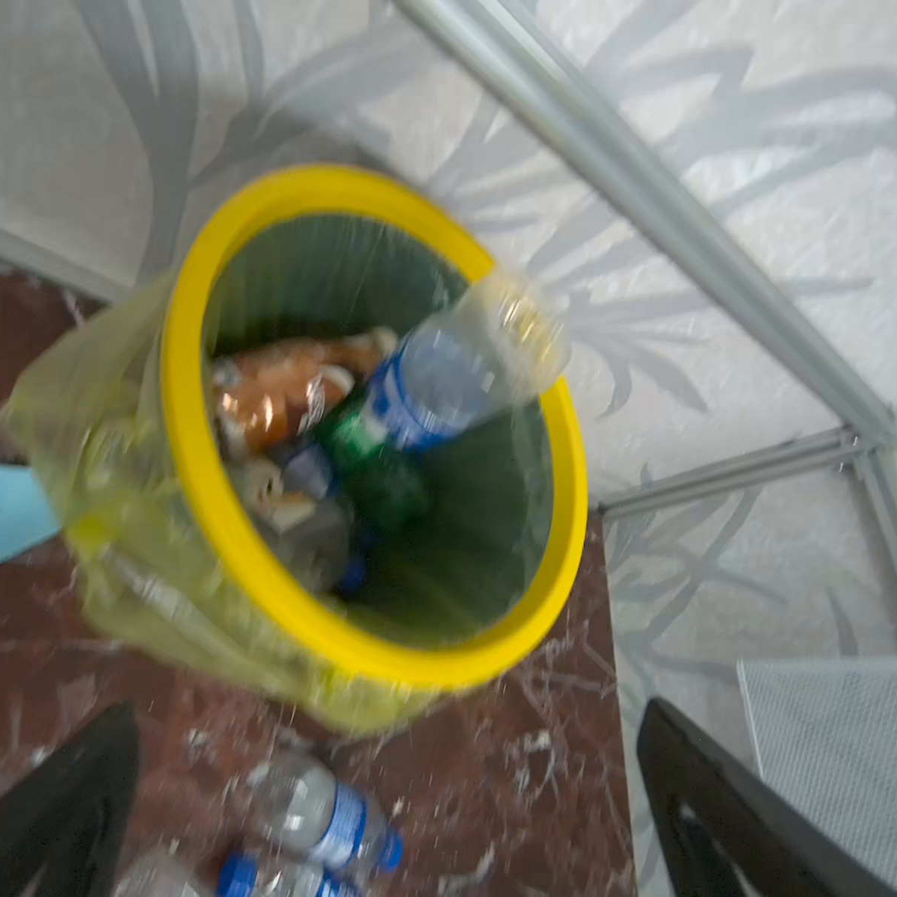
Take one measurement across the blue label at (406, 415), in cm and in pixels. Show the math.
Actual span ≈ 6.2 cm
Endpoints: (376, 371), (428, 448)
Apparent span = sqrt((428 - 376)^2 + (448 - 371)^2) = 93 px
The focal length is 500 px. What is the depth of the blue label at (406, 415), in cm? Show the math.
Depth = focal length * actual span / apparent span = 500 * 6.2 / 93 = 33.3 cm
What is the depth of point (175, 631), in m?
0.241
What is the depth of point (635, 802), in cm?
71.3
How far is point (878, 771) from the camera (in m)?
0.534
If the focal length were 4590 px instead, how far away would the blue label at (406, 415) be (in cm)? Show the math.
Depth = focal length * actual span / apparent span = 4590 * 6.2 / 93 = 306.0 cm
